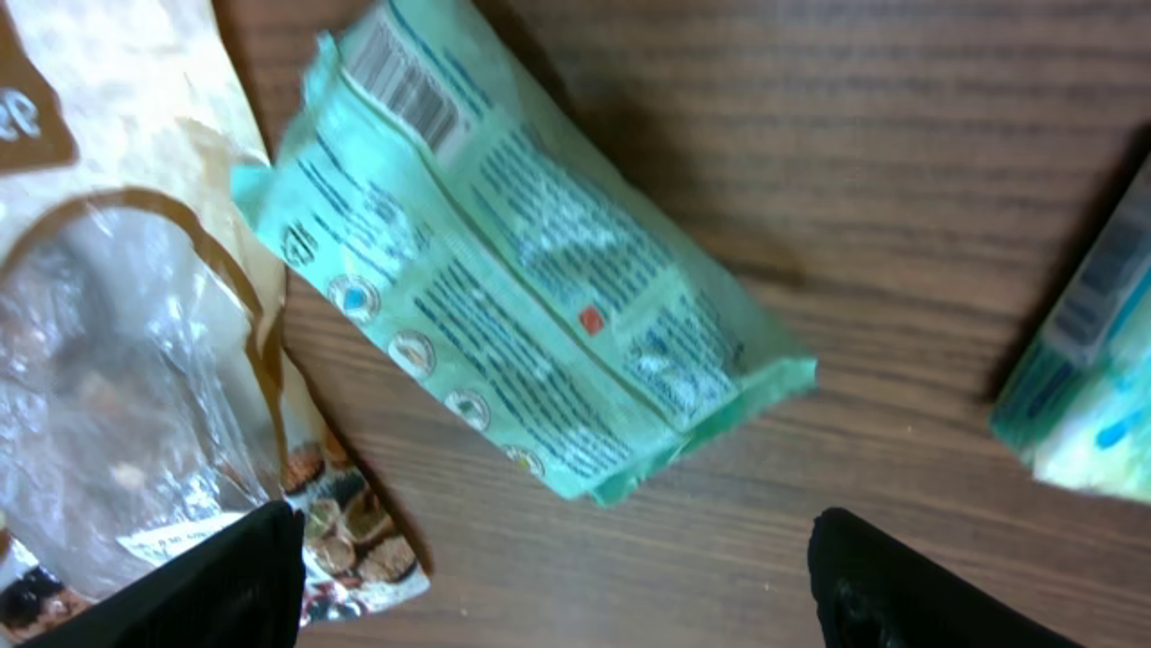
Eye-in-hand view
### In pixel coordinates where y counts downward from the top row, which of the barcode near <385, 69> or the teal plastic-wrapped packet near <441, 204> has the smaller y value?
the barcode

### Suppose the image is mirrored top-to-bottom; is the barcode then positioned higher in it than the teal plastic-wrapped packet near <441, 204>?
no

